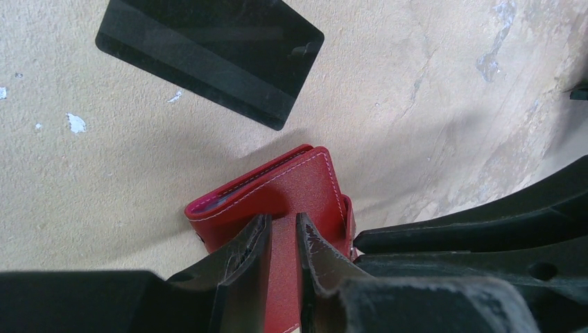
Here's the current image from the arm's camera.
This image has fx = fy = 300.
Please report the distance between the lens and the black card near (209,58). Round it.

The black card near (209,58) sits about 13 centimeters away.

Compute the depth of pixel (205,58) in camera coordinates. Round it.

Somewhere near 12 centimeters.

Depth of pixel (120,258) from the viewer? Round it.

Roughly 14 centimeters.

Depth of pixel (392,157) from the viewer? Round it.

I'd say 21 centimeters.

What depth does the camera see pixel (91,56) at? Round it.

Roughly 10 centimeters from the viewpoint.

